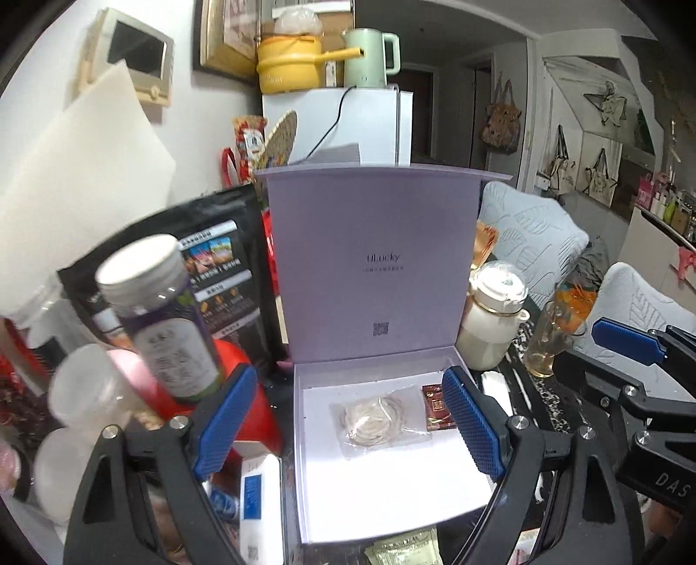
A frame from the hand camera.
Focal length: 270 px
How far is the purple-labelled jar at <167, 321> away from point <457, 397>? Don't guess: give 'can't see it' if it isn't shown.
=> My estimate is 6.1 inches.
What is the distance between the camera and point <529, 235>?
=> 23.5 inches or so.
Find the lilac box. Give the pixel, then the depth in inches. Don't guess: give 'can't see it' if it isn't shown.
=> <300, 456>, 9.9 inches
